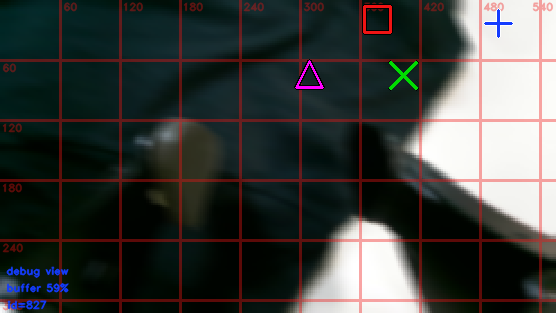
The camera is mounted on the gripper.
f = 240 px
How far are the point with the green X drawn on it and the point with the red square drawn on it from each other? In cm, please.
4.7cm
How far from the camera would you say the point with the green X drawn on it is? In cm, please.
15.9cm
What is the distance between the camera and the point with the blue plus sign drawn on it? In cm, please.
17.8cm
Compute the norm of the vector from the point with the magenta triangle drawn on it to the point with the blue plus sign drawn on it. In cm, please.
15.5cm
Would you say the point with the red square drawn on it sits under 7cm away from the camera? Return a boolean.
False
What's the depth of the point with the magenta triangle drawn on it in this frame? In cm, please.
15.7cm
